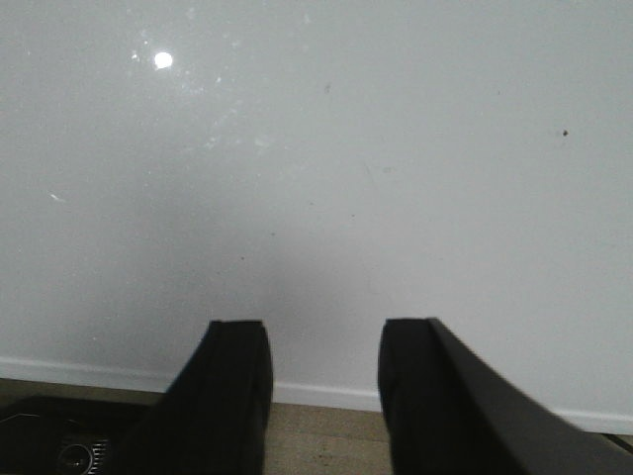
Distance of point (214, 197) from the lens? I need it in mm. 275 millimetres from the camera.
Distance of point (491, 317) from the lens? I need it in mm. 273 millimetres from the camera.
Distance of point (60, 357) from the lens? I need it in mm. 248 millimetres from the camera.
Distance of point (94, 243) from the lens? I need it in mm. 263 millimetres from the camera.
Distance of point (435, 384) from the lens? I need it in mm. 87 millimetres from the camera.
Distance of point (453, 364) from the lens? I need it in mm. 87 millimetres from the camera.
